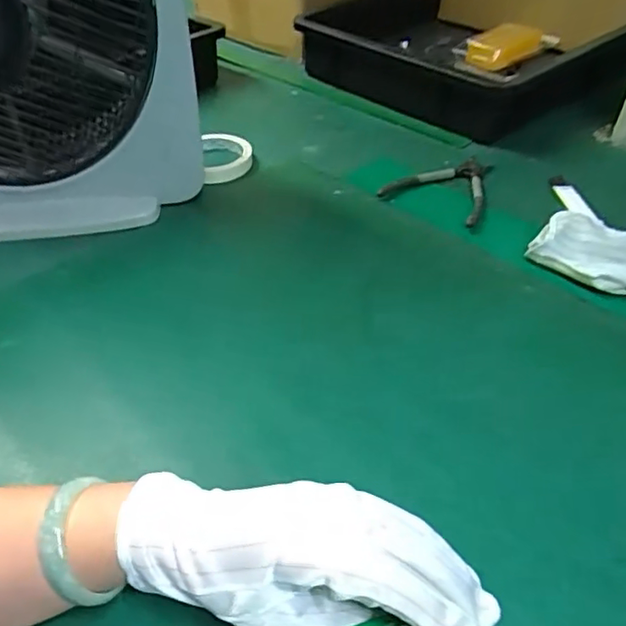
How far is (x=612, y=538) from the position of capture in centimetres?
36.7

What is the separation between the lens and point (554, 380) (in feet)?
1.53

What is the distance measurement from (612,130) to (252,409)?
1.869ft

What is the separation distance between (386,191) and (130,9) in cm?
30.9

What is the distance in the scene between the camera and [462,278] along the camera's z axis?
0.56 metres

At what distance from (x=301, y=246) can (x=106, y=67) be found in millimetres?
248

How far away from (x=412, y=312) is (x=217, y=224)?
0.24m

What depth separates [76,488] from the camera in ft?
0.99

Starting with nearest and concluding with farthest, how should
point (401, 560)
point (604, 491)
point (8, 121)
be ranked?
point (401, 560) → point (604, 491) → point (8, 121)

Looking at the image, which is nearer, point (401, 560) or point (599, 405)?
point (401, 560)

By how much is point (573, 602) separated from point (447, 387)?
0.17 meters

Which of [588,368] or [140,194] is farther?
[140,194]

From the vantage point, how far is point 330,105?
835 mm

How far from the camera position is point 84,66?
0.54 metres

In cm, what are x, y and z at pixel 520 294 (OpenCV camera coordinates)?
(18.0, -1.4, 54.4)

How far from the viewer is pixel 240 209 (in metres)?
0.65

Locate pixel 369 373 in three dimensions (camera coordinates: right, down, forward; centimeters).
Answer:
(4.3, 5.0, 46.8)

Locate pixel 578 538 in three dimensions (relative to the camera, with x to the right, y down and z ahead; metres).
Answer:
(0.161, 0.140, 0.367)

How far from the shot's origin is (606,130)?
76.9cm

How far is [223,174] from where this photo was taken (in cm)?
69.0

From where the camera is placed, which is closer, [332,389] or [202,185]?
[332,389]

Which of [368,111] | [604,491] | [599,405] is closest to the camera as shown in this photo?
[604,491]

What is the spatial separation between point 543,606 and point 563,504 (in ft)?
0.23
